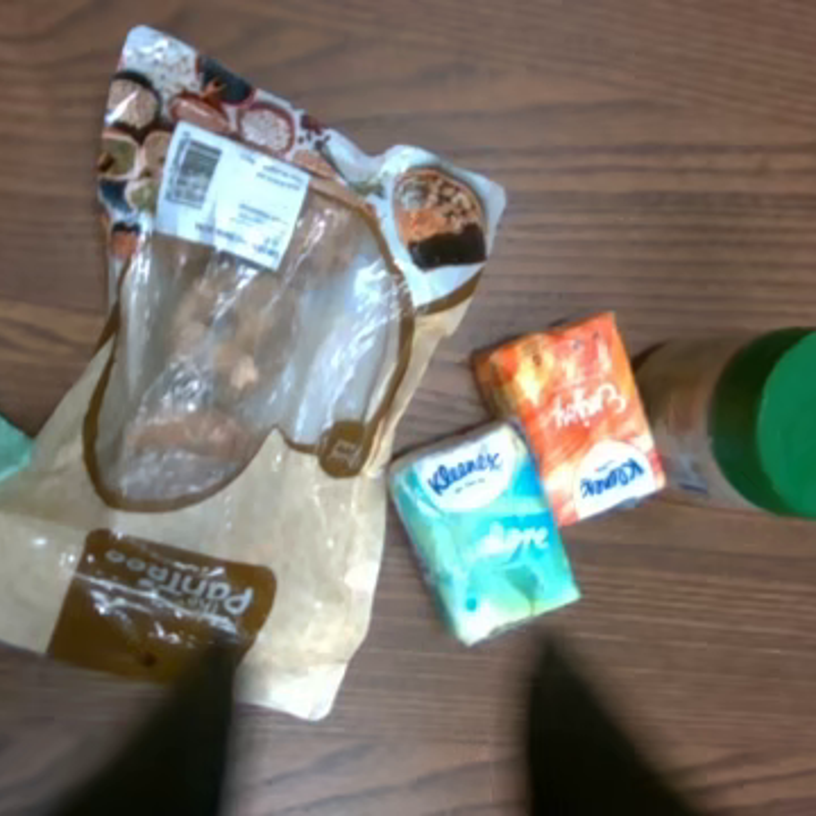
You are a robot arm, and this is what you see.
Q: Is the orange tissue pack near (583, 418) the wrong answer to 'which is more to the left in this image, the orange tissue pack near (583, 418) or the green-lidded jar?'
A: No
Q: If a vertical line through the gripper splits the frame and I delete the piece lacking the teal tissue pack near (481, 533), is it the right or left piece that gets deleted?
A: Left
Q: If the gripper slid straight sideways into the tan snack pouch, which side of the tan snack pouch, as the camera sees it, would take the hit, right or left?
A: Right
Q: If the green-lidded jar tows the orange tissue pack near (583, 418) behind it, which way is the pair heading in the image, left or right?
A: Right
Q: To stack the tan snack pouch on top of the teal tissue pack near (481, 533), which way across the picture must the tan snack pouch be moved, left or right?
A: Right
